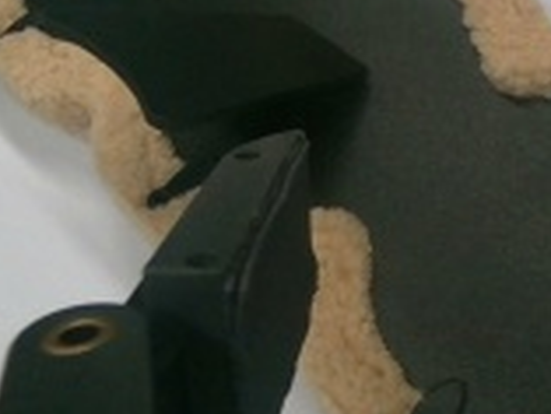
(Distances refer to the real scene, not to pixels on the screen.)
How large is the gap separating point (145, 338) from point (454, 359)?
10.8 centimetres

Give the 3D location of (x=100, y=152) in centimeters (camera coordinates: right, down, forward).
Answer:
(-4.6, -1.5, 21.8)

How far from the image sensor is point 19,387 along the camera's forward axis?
0.215 ft

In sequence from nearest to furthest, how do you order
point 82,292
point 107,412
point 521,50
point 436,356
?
point 107,412 < point 436,356 < point 521,50 < point 82,292

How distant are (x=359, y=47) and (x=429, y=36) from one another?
2.0 centimetres

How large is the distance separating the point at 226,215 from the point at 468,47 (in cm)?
13.9

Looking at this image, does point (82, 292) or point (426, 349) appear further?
point (82, 292)

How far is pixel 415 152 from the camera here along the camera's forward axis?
19.0 cm

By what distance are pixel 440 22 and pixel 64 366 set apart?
16.8 cm

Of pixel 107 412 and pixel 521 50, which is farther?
pixel 521 50

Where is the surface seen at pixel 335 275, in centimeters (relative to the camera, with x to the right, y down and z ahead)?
(1.4, 1.6, 17.8)

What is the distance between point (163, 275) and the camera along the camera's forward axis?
2.90 inches

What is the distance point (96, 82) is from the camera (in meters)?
0.229

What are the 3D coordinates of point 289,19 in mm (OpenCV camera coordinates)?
(4, -55, 222)

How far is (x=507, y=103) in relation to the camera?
190mm

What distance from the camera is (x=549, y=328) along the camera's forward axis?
160 mm

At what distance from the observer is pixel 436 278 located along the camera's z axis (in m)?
0.173

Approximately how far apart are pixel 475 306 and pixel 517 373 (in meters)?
0.017

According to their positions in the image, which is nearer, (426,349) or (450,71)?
(426,349)

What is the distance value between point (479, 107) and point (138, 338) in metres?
0.143

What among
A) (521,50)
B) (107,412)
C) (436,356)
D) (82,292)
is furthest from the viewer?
(82,292)

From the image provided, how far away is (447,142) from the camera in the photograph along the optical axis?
18.9cm

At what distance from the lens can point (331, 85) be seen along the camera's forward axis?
0.202m
